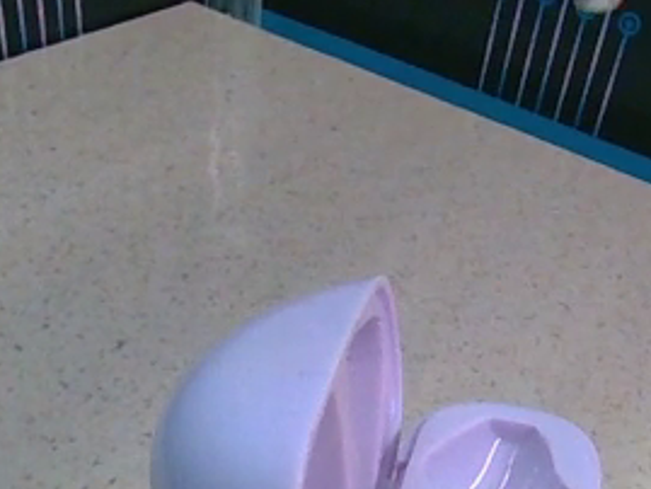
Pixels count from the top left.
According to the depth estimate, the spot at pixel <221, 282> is 539 millimetres from the camera.
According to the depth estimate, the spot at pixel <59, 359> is 473 millimetres from the camera.
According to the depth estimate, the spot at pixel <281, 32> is 909 millimetres from the camera.
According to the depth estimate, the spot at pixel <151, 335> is 494 millimetres from the camera.
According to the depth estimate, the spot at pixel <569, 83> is 781 millimetres from the camera.
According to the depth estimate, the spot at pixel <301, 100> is 748 millimetres from the camera.
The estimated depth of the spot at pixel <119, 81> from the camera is 739 millimetres.
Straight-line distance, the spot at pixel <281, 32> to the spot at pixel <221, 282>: 429 millimetres.
